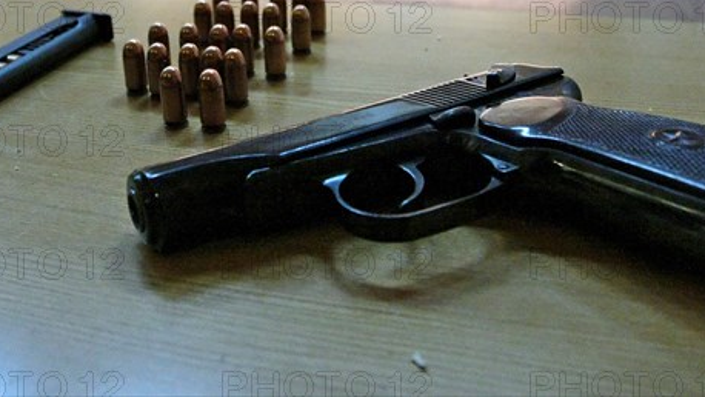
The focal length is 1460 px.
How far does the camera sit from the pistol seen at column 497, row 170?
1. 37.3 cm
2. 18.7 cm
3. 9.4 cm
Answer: 1.
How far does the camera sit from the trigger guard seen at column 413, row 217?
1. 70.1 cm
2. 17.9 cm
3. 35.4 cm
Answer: 3.
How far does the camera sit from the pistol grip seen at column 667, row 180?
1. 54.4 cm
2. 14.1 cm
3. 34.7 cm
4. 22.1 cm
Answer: 3.
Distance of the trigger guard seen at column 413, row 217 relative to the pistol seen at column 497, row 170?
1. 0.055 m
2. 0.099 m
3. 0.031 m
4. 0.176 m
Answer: 3.
